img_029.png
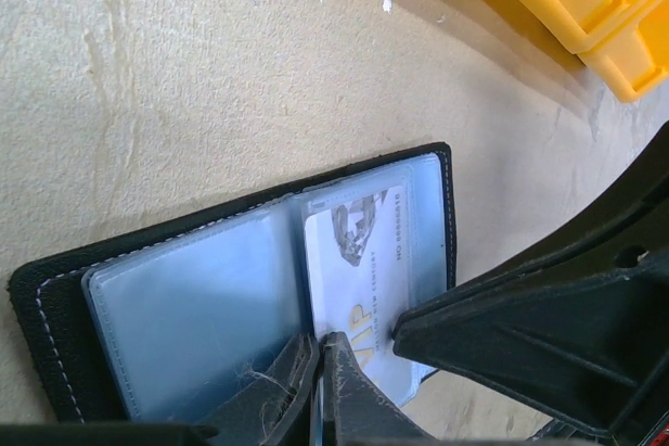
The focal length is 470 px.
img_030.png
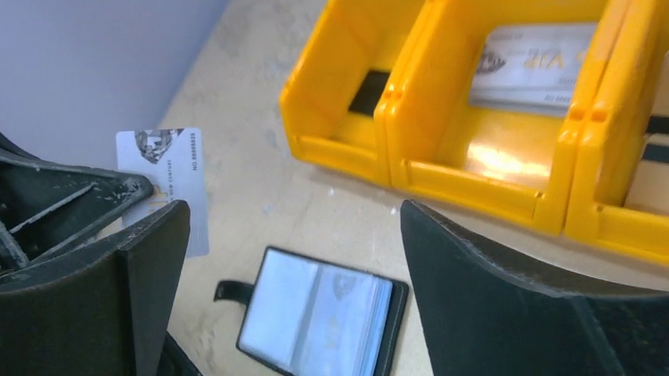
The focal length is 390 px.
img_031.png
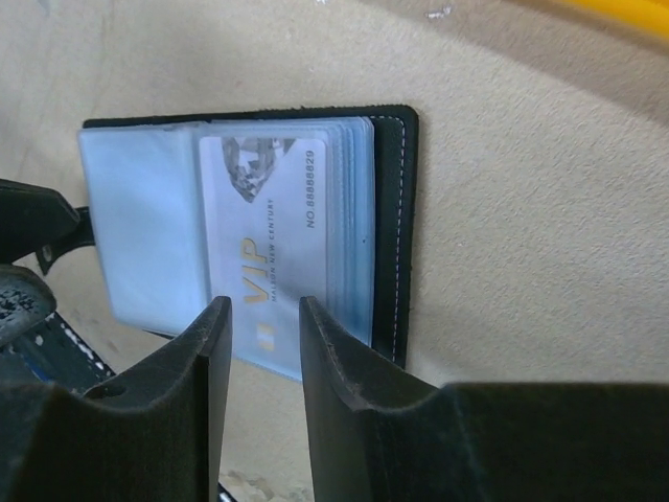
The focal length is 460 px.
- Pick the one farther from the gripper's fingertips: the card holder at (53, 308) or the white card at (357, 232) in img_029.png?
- The card holder.
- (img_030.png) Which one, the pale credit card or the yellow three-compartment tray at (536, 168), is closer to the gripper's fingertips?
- The pale credit card.
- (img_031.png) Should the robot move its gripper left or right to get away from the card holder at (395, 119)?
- Left.
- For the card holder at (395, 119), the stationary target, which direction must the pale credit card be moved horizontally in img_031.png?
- Right.
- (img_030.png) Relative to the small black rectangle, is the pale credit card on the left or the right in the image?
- Left.
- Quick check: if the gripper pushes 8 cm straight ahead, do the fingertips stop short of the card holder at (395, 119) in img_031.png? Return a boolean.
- False
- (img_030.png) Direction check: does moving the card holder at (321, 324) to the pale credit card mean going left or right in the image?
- Left.
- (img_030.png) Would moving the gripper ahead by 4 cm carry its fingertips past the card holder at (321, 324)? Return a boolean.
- True
